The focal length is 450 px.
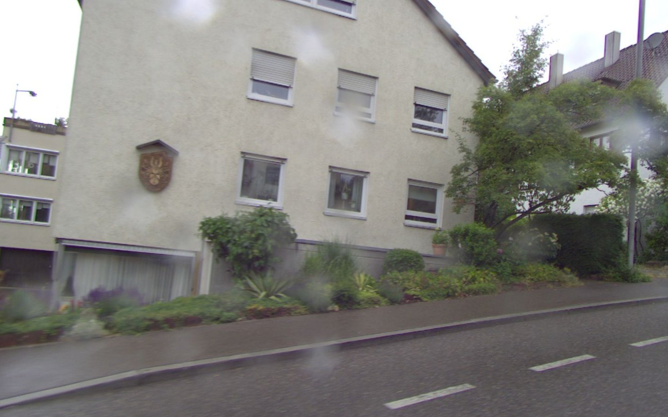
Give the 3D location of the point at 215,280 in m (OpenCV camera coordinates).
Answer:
(-2.23, 1.30, 8.44)

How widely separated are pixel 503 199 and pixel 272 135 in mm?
5834

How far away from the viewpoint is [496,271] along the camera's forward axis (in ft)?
31.3

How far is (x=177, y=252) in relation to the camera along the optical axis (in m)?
11.1

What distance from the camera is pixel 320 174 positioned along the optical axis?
12.3 metres

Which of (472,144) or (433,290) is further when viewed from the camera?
(472,144)

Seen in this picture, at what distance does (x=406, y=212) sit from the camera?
48.0 feet

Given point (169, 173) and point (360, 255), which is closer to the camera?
point (360, 255)

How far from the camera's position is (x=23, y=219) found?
82.1ft

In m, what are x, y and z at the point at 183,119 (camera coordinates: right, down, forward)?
(-3.68, -2.09, 11.10)

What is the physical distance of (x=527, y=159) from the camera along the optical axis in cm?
1008

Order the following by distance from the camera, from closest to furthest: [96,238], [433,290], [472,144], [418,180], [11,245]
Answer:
[433,290] < [96,238] < [472,144] < [418,180] < [11,245]

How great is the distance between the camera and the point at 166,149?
10935 millimetres

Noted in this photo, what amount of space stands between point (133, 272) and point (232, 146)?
3822 millimetres

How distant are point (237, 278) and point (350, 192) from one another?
19.4 ft

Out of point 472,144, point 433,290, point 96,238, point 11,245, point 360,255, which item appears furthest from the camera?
point 11,245

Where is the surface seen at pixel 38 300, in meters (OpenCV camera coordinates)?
(-4.13, 1.23, 6.23)

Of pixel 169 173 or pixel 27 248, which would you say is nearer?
pixel 169 173

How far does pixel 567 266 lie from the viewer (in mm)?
12484

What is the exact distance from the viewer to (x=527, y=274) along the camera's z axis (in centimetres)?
998

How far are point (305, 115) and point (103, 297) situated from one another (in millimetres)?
7228

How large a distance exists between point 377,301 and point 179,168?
6218mm

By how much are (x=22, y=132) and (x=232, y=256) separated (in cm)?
2371
